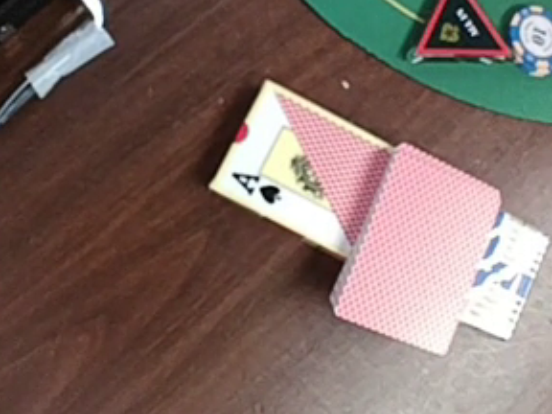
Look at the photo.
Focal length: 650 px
What is the distance between the camera and the spot at (505,374), in mm?

The camera is 355 millimeters from the spot at (505,374).

Estimate the camera's range to the spot at (190,313). [mm]

That's 341 millimeters.

What's the distance from my viewpoint to the spot at (370,253), in mm?

Maybe 317 millimeters.

What is the direct line distance between the spot at (37,267) and the spot at (298,79), in mm?

Just about 179 millimeters.

Depth estimate for the spot at (528,286), please. [mm]

It's about 343 millimeters away.

